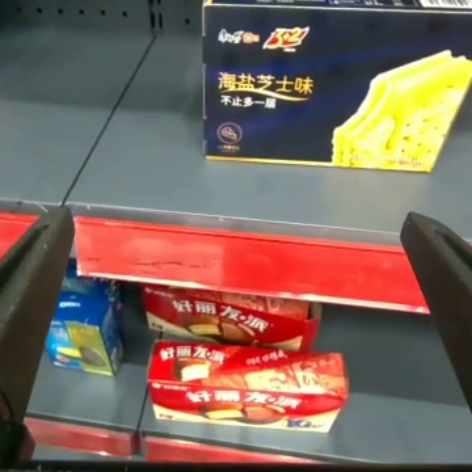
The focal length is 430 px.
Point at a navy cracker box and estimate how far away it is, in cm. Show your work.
Pixel: (336, 85)
Opposite edges: (202, 86), (470, 86)
Size in the image = 470 - 202 = 268 px
Actual size ≈ 15.6 cm
Distance = focal length · actual size / size in the image = 430 · 15.6 / 268 = 25.0 cm
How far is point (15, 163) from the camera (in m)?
0.300
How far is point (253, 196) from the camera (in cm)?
27.3
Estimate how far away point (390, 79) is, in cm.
24.6
